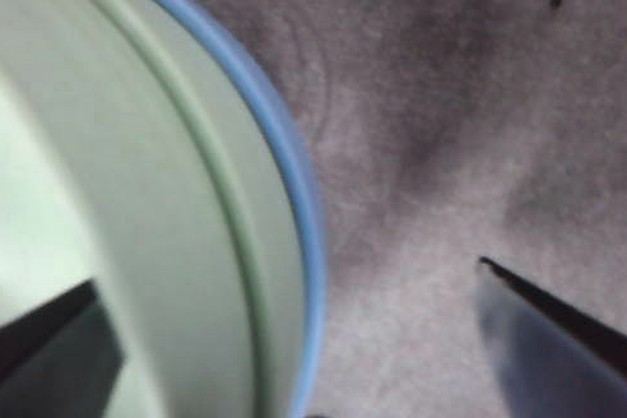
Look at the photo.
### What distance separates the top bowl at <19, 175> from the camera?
I'd say 159 mm.

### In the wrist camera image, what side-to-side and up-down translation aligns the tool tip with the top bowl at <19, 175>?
Correction is 79 mm left and 11 mm up.

